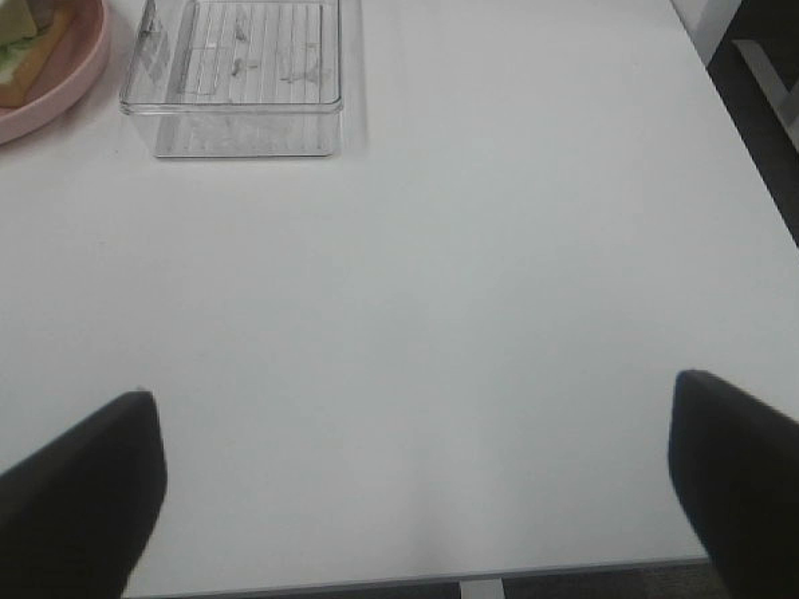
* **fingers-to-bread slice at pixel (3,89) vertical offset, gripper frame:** up 15 millimeters
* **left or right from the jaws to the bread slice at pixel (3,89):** left
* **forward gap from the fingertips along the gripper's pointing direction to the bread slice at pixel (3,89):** 351 millimeters
